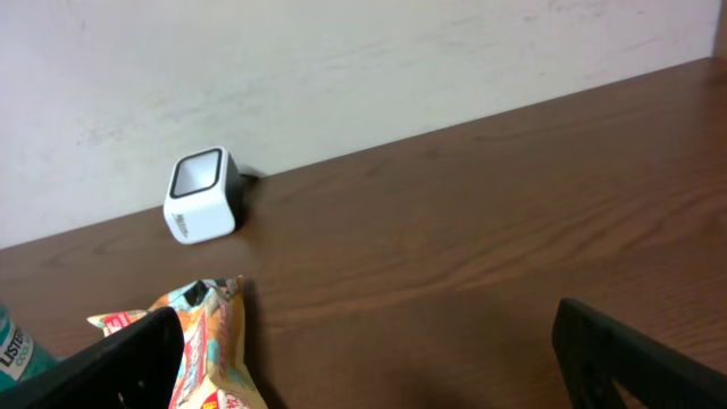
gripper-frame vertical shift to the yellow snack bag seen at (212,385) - down: 0.124m
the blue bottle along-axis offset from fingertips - 0.129m
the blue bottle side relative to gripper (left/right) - left
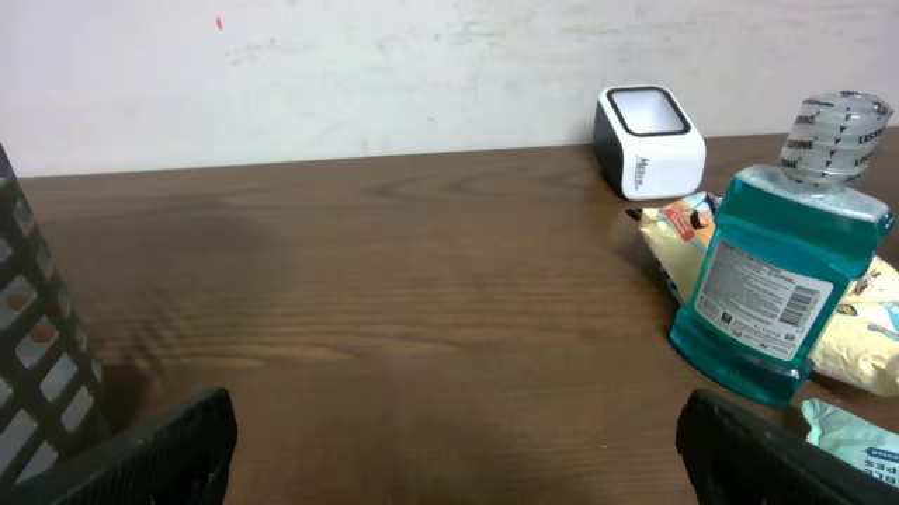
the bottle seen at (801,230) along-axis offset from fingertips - 0.134m
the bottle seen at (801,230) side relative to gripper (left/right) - right
